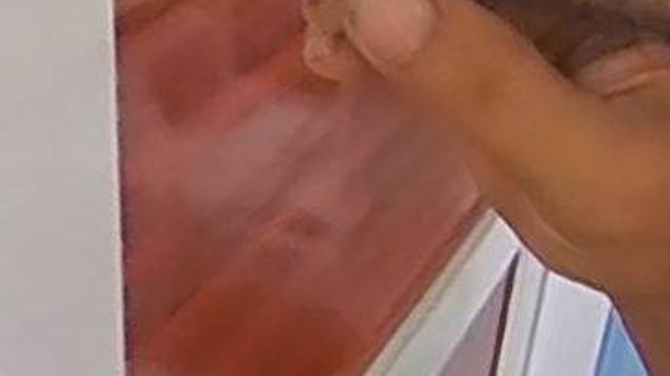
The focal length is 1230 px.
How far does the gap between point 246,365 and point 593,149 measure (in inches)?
20.34

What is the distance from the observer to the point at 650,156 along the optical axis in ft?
0.792

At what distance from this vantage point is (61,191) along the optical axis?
37.6cm

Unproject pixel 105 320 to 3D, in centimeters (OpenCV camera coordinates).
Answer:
(-7.8, 4.5, 42.3)

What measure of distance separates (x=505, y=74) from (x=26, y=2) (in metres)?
0.161

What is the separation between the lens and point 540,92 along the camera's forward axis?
9.38 inches

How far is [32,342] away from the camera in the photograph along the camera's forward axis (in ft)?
1.276

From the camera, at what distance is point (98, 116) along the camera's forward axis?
0.382m

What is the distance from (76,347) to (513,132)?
0.727 feet

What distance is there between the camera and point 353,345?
731 mm

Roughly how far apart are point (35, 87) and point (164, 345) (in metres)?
0.384

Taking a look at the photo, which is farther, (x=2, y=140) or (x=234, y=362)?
(x=234, y=362)

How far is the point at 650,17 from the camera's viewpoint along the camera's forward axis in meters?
0.242

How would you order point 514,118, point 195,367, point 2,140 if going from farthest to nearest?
point 195,367
point 2,140
point 514,118

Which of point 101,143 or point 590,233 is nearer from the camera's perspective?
point 590,233

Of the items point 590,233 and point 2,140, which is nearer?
point 590,233

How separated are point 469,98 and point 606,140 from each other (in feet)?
0.095

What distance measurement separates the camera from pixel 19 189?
0.356 meters

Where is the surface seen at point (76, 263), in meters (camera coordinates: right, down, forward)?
(-0.082, 0.024, 0.395)

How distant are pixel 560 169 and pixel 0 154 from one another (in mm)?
174

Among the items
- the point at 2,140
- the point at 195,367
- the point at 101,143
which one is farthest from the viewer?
the point at 195,367

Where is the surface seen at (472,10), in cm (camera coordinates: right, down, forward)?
(2.7, -3.4, 23.8)

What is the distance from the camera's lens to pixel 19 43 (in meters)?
0.346
